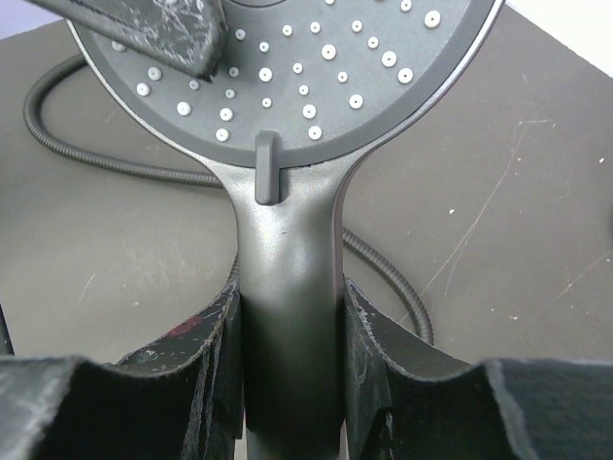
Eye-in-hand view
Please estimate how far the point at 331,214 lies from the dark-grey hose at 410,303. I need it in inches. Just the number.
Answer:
9.6
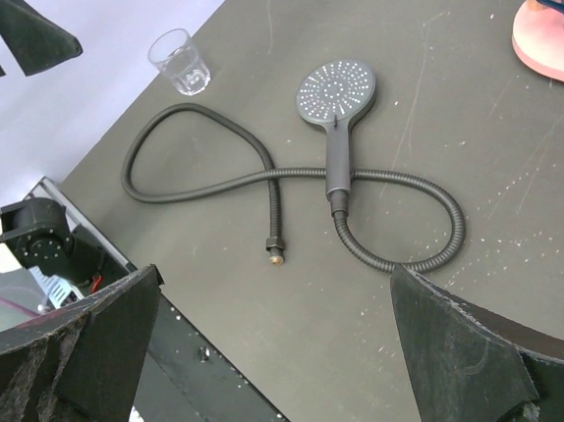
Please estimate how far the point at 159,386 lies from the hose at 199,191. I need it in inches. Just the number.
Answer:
10.8
